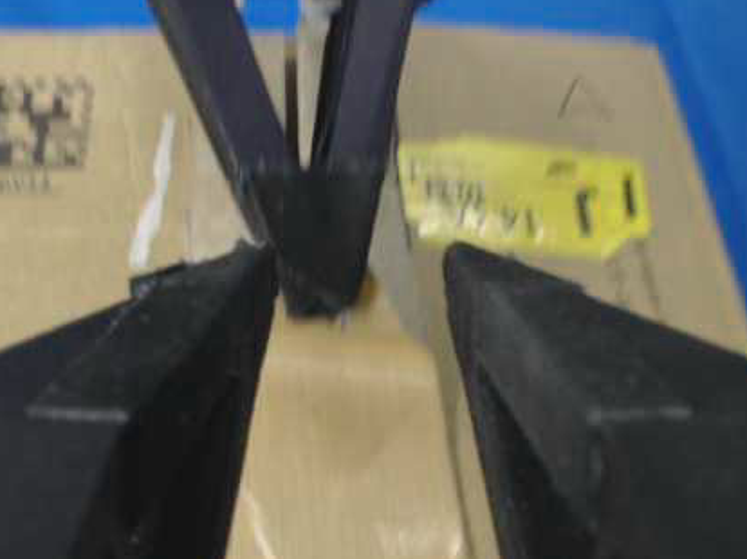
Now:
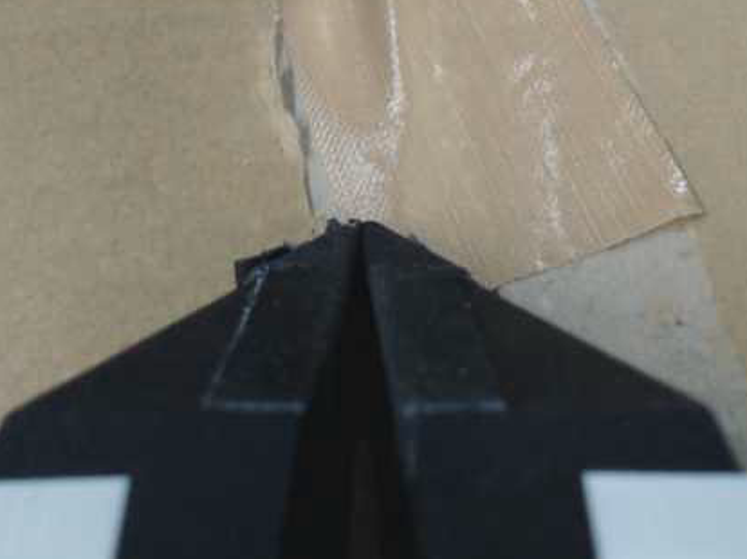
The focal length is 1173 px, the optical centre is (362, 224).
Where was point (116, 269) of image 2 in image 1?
hidden
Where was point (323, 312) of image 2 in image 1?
on the gripper
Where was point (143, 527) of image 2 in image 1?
on the gripper
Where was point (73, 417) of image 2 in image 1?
on the gripper
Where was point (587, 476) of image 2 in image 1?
on the gripper
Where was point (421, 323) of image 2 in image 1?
on the gripper
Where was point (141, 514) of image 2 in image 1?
on the gripper
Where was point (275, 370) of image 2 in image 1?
on the gripper
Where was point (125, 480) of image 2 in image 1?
on the gripper
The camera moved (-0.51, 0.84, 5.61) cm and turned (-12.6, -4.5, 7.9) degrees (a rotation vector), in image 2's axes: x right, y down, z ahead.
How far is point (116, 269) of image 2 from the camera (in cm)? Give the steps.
In image 1: hidden, so can't triangulate
Estimated depth ≈ 17.4 cm
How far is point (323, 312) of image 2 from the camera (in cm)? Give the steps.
In image 1: it moves with the camera, so can't triangulate
Estimated depth ≈ 11.5 cm
